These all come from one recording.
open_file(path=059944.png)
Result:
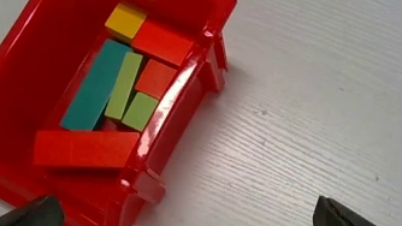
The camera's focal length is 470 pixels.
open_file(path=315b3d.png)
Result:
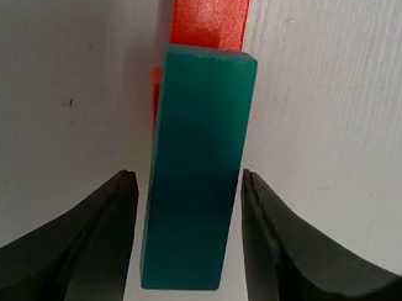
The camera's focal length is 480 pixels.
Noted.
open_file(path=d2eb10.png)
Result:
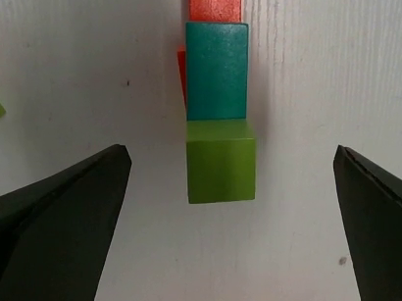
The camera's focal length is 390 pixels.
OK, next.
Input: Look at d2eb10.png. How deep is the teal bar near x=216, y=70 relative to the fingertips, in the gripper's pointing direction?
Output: 1.2 inches
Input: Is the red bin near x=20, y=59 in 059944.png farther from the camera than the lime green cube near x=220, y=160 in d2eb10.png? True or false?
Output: True
